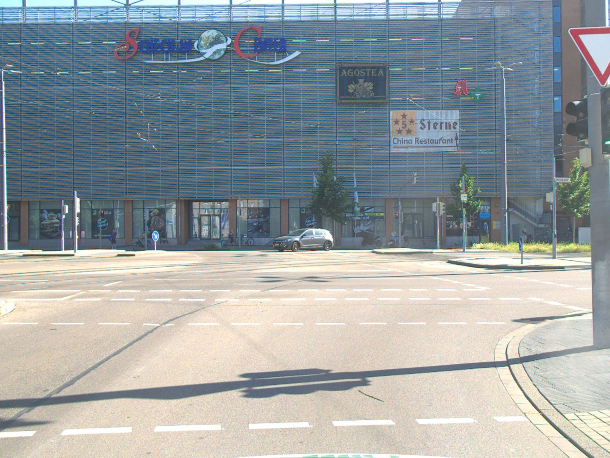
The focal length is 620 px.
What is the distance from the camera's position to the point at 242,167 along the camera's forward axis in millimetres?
62764

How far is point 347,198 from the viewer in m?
54.6

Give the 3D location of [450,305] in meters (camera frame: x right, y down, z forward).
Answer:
(2.90, 1.44, 12.22)

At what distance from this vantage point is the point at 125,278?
18157mm

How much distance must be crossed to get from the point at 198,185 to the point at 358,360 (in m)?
57.1

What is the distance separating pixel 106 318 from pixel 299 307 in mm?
3579

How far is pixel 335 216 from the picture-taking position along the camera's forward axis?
54399 millimetres

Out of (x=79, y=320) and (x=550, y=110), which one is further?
(x=550, y=110)

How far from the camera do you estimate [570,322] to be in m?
10.1

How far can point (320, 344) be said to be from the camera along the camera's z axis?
823cm

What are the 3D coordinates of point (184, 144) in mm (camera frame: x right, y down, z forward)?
(-12274, -8210, 62997)

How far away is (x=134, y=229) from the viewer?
63778 mm

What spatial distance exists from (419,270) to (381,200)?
42.1 m

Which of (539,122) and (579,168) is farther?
(539,122)

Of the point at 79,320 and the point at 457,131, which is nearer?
the point at 79,320

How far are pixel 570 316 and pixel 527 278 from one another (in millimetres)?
7434

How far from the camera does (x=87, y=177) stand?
63.4 meters

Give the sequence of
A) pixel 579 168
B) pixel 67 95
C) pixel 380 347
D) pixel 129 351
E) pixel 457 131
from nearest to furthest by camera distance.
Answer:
pixel 129 351 < pixel 380 347 < pixel 579 168 < pixel 457 131 < pixel 67 95

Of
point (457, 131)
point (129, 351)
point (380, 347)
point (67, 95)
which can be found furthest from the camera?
point (67, 95)

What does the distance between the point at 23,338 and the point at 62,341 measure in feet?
2.09

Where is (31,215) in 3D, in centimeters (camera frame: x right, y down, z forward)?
(-2815, -135, 6399)

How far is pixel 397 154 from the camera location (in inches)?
2447

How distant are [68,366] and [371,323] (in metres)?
4.90
